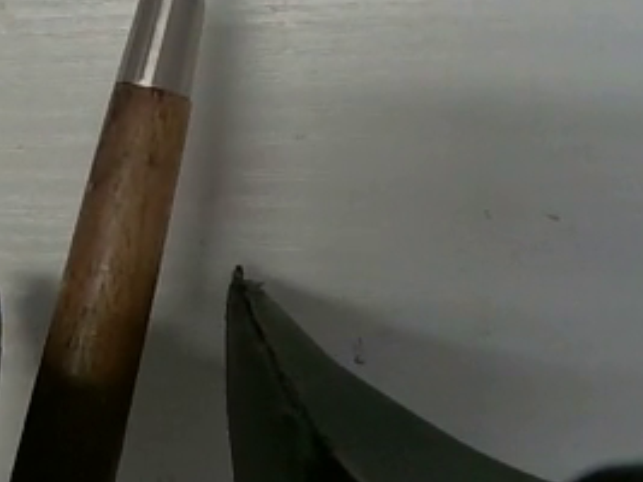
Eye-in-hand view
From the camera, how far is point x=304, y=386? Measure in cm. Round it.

10

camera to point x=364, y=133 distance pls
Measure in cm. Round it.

15

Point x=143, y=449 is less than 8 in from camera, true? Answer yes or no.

Yes

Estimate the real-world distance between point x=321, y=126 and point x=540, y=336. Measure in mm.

46

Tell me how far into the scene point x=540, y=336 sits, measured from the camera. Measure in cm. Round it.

15

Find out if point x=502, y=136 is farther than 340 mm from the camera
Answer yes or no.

No

